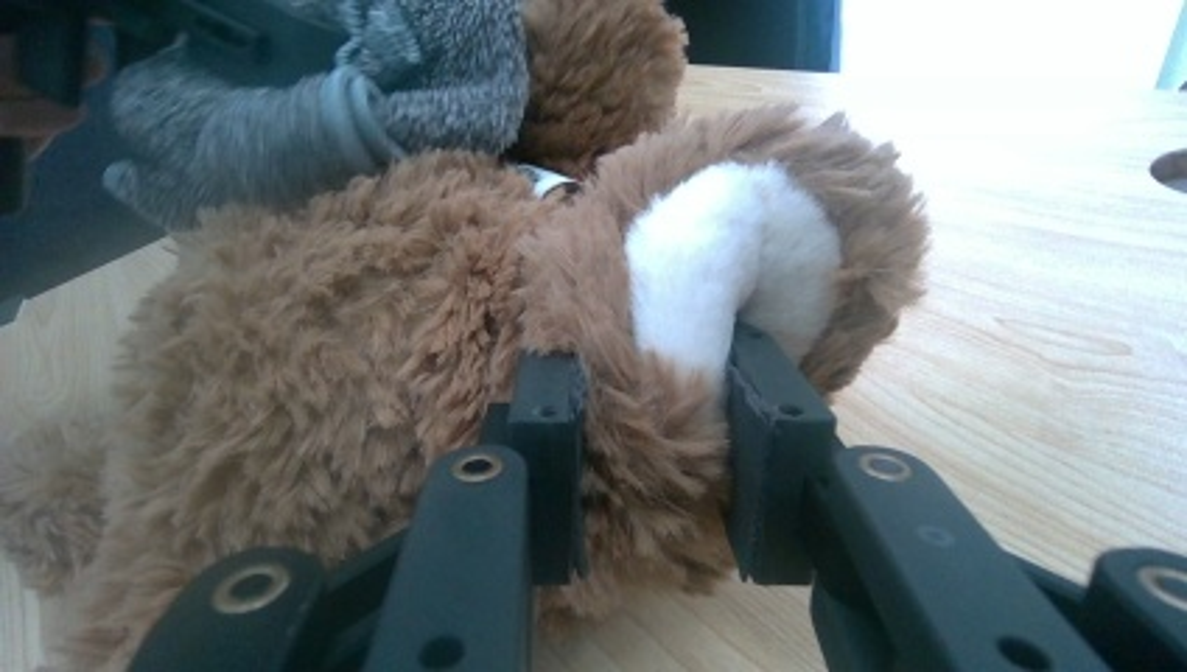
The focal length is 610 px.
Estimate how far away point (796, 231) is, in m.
0.093
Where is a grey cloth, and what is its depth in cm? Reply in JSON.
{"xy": [421, 91], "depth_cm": 15.7}
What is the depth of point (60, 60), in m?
0.160
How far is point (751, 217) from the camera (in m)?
0.090
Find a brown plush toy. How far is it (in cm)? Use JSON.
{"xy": [340, 323], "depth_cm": 10.0}
